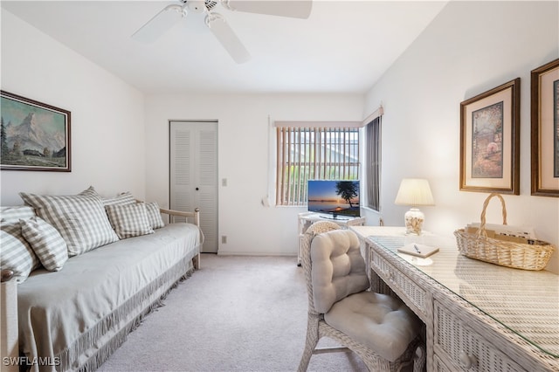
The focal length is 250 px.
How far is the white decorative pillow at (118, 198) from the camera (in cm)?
285.7
